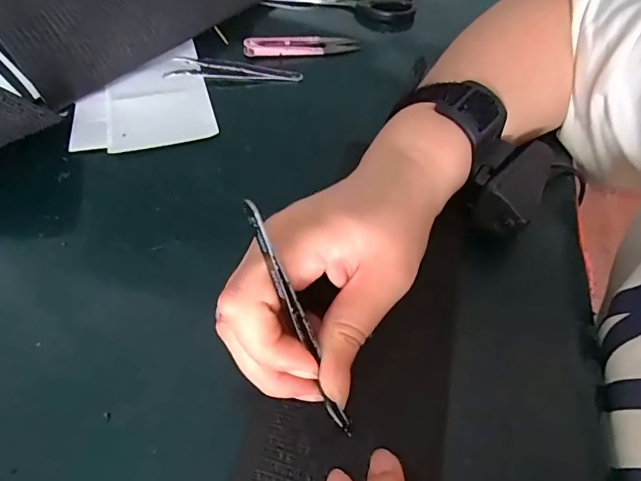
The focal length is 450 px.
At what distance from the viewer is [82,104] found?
0.339 m

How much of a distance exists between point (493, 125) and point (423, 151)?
0.050 metres

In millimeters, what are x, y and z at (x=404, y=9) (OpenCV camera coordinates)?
(82, -225, 439)

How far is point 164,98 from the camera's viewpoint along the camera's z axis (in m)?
0.351

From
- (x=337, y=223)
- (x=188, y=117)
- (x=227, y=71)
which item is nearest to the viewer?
(x=337, y=223)

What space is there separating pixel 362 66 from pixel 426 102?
0.155 metres

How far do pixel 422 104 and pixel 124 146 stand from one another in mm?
203

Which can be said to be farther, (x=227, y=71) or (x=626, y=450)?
(x=227, y=71)

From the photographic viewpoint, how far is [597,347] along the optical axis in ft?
0.798

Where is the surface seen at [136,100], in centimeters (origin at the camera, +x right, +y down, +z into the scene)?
(-14.5, -11.1, 34.7)

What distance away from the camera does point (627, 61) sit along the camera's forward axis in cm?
25.6

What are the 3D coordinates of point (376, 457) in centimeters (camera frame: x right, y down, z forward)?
(2.4, 9.4, 19.5)

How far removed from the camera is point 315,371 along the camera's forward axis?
0.182 metres

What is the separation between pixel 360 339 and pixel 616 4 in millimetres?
243

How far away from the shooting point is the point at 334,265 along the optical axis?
191 millimetres

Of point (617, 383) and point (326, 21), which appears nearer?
point (617, 383)

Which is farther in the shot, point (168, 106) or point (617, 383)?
point (168, 106)

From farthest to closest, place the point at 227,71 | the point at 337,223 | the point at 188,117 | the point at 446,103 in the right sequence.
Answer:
the point at 227,71, the point at 188,117, the point at 446,103, the point at 337,223

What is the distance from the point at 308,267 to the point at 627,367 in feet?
0.546

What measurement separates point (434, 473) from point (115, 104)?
1.172 ft

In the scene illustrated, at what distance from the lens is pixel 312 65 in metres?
0.389

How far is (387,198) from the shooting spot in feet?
0.667

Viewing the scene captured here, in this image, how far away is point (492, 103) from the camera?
25.7 centimetres
